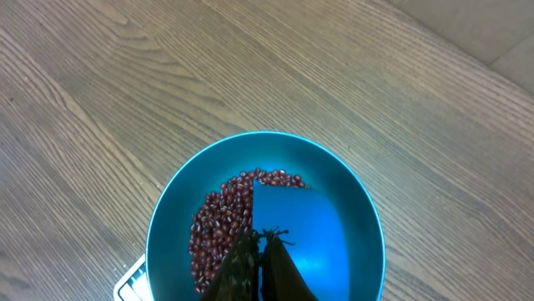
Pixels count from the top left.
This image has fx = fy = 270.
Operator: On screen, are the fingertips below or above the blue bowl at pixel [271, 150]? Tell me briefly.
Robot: The fingertips appear below the blue bowl at pixel [271, 150] in the 2D image.
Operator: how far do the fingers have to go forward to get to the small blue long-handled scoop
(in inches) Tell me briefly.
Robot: I'd say 1.6 inches.
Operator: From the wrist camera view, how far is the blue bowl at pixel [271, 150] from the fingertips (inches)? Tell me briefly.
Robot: It measures 5.7 inches.
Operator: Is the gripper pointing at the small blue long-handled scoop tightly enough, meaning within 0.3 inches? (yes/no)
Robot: No
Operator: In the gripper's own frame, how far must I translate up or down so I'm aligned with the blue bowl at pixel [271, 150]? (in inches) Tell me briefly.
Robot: Go 1.1 inches down.
